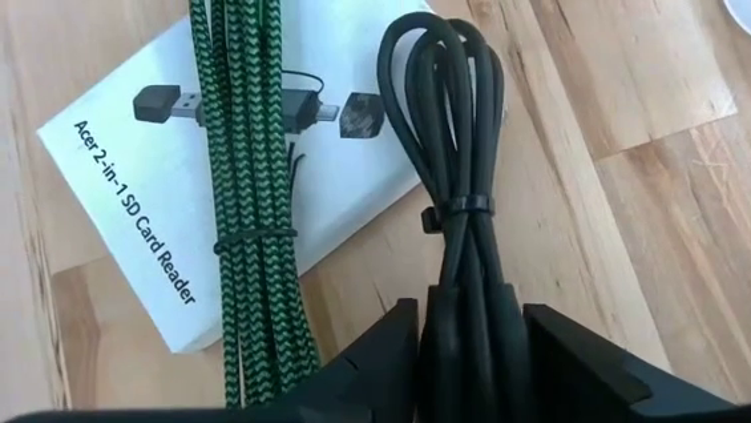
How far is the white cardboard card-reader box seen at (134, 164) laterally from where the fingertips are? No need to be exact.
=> Left: 4 in
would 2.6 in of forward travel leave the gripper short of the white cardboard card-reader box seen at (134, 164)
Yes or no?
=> No
